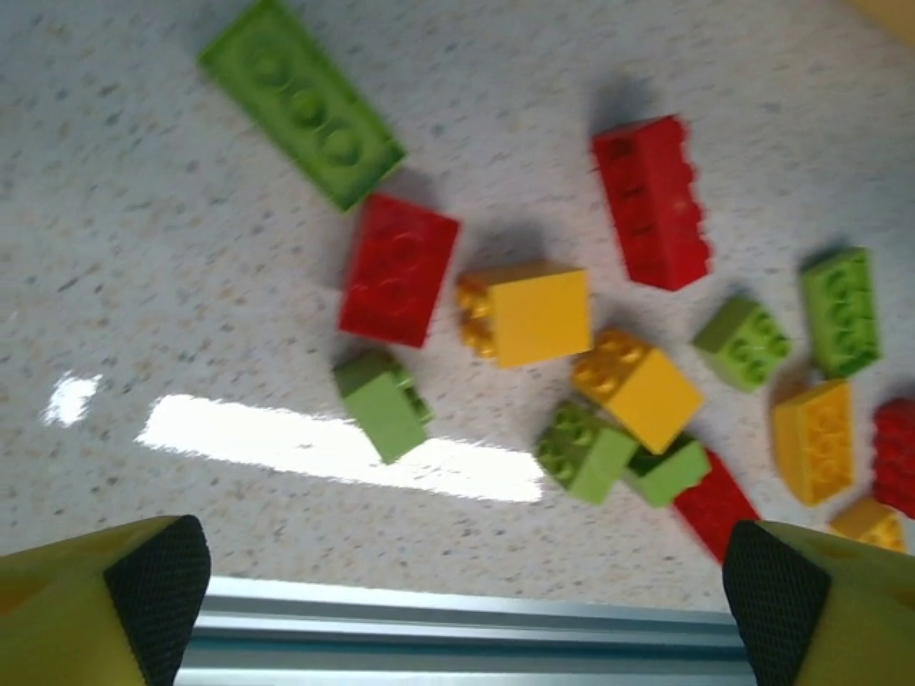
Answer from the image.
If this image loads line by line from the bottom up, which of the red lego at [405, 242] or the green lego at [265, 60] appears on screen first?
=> The red lego
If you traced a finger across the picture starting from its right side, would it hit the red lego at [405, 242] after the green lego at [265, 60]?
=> No
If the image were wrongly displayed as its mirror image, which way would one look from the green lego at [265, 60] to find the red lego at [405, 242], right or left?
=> Left
